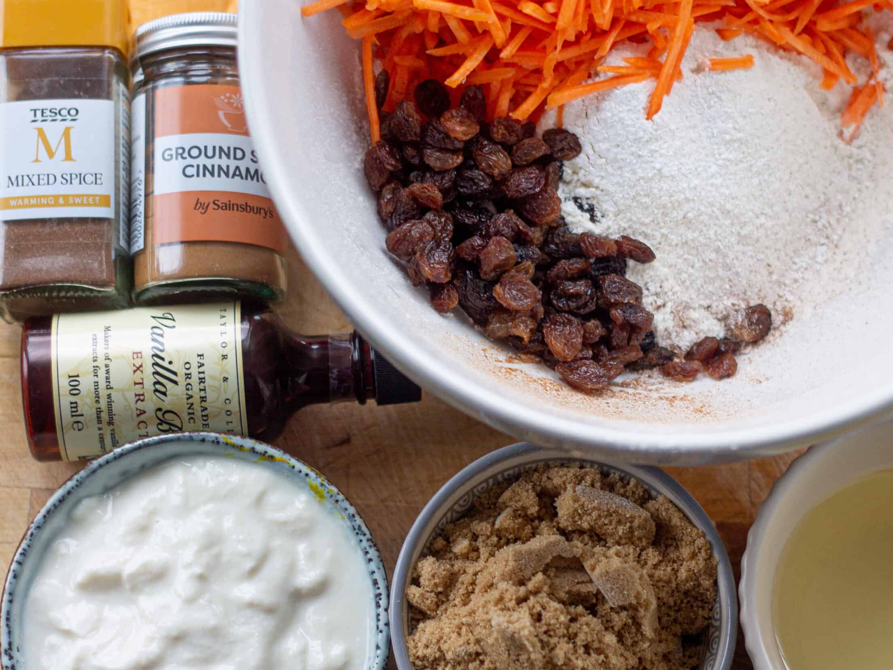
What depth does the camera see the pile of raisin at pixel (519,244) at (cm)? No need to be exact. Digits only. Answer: 43
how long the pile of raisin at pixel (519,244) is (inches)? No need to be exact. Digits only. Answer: 5
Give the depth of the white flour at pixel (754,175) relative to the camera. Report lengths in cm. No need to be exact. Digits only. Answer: 43
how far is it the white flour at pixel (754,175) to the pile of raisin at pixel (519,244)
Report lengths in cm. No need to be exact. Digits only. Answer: 7
